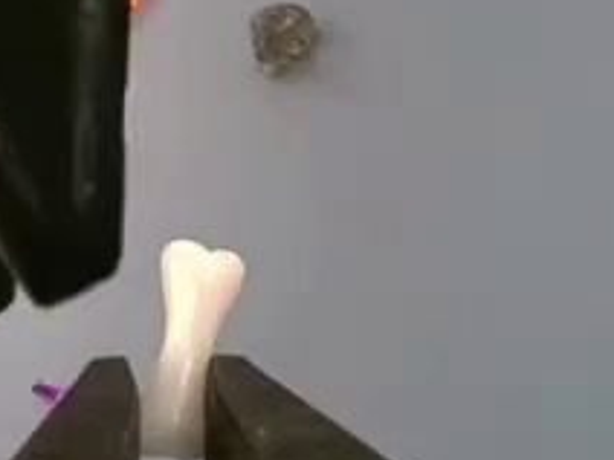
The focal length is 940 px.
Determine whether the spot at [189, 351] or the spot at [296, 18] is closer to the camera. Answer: The spot at [189, 351].
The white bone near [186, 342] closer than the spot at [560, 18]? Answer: Yes.
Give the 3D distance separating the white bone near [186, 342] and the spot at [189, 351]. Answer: Approximately 0.001 m.
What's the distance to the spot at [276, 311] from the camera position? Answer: Approximately 0.287 m.
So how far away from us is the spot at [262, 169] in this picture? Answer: Approximately 0.319 m.
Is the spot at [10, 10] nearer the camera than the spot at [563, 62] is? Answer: Yes.
